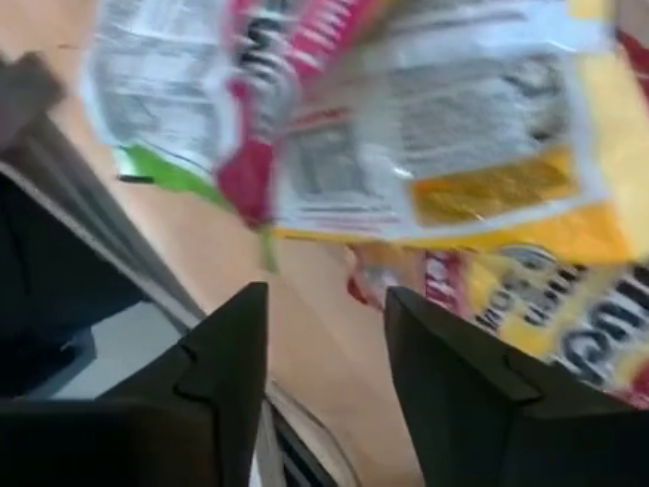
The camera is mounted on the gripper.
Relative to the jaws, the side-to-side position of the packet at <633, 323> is 7.5 cm to the right.
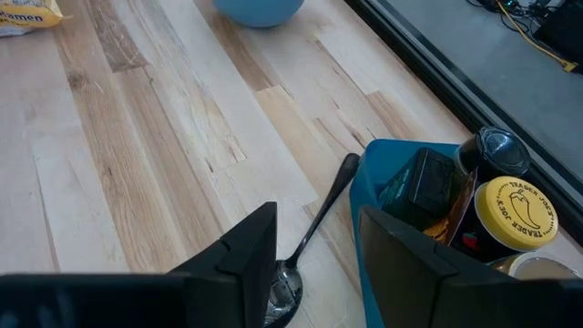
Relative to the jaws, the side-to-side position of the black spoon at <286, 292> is 1.4 cm to the left.
